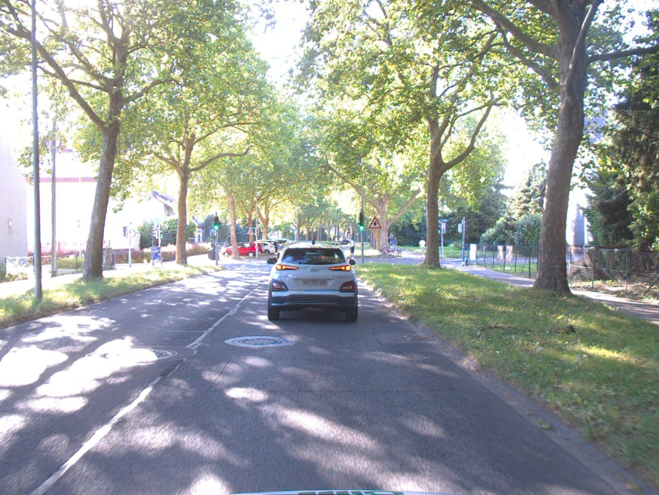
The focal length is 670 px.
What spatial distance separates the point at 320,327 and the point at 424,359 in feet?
12.1

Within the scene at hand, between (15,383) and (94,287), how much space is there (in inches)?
526

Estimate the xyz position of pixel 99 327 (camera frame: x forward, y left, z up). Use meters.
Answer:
(12.16, 4.24, -1.39)

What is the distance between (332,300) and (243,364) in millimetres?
4432

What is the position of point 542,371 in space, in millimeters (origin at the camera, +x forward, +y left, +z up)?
(7362, -2335, -1291)

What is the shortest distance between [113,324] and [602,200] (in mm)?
27658

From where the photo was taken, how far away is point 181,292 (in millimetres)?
20818

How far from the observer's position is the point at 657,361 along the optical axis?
7.82 m

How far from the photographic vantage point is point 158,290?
21546 millimetres

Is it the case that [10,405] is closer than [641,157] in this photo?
Yes

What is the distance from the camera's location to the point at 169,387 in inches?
281

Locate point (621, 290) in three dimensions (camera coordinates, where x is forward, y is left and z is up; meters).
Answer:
(23.66, -10.30, -1.44)

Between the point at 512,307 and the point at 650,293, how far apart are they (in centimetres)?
1080

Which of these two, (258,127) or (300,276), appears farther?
(258,127)

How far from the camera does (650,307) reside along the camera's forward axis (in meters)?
19.0

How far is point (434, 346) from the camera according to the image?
1016cm

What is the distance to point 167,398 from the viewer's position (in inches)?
265

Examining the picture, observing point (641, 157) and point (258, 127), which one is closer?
point (641, 157)

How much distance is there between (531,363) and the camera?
7.84m

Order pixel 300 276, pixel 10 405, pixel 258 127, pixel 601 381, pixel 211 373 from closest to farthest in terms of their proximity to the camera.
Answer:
pixel 10 405
pixel 601 381
pixel 211 373
pixel 300 276
pixel 258 127

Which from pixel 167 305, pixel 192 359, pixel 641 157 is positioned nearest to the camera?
pixel 192 359

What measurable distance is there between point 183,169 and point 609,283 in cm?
2630

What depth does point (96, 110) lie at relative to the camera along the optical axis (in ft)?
94.9
